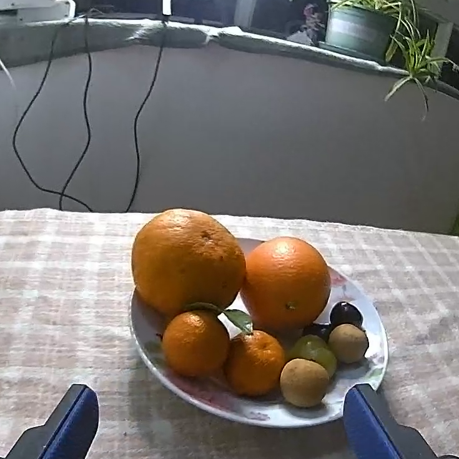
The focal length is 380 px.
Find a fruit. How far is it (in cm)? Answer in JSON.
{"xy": [185, 258], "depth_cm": 21.8}
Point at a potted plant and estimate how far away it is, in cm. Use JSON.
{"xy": [372, 10], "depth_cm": 54.2}
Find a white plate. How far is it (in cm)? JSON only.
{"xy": [213, 396], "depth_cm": 20.4}
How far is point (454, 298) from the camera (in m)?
0.366
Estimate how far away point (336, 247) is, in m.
0.402
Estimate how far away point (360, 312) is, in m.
0.263
